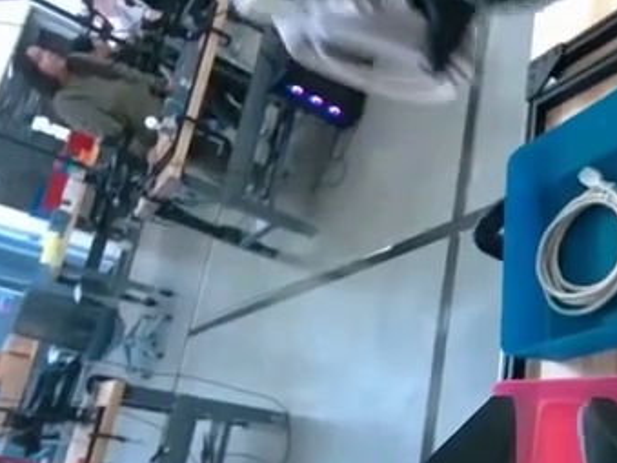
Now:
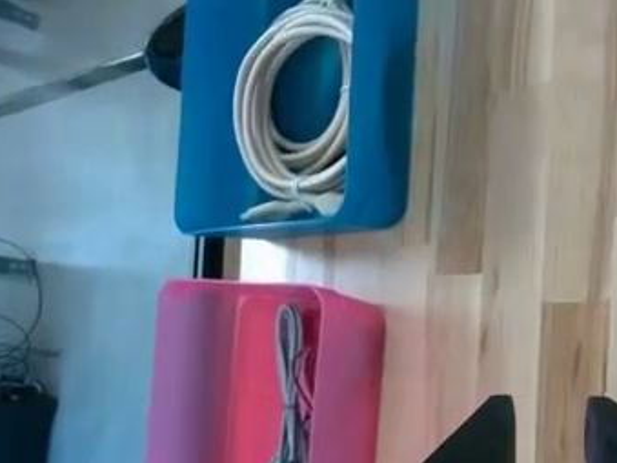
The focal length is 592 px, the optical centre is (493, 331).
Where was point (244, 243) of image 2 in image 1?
[543, 364]
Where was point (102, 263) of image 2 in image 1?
[341, 415]
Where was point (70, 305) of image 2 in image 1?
[310, 451]
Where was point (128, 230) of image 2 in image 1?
[364, 387]
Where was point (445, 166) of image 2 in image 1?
out of view
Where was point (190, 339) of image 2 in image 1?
hidden
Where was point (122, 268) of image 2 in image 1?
[357, 419]
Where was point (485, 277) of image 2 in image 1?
out of view
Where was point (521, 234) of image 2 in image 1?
out of view
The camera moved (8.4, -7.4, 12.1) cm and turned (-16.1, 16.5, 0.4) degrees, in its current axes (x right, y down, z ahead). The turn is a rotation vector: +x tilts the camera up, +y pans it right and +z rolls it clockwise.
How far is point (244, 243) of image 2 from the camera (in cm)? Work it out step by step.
Match in image 1: (543, 364)
Lens distortion: small
Without the rotation = (543, 364) rotated by (16.1, -16.5, -0.4) degrees = (368, 193)
Parallax in x = 368 - 244 = 124 px
Pixels from centre = 368 - 493 = -125 px
Depth = (focal length × move right - pixels from centre × move ahead) / parallax = (592 × 8.4 - (-125) × 12.1) / 124 = (4972.8 - (-1512.5)) / 124 = 6485.3 / 124 = 52.3 cm
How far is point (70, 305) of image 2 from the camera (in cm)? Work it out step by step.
Match in image 1: (310, 451)
Lens distortion: too large to triangulate
Depth ≈ 244.9 cm
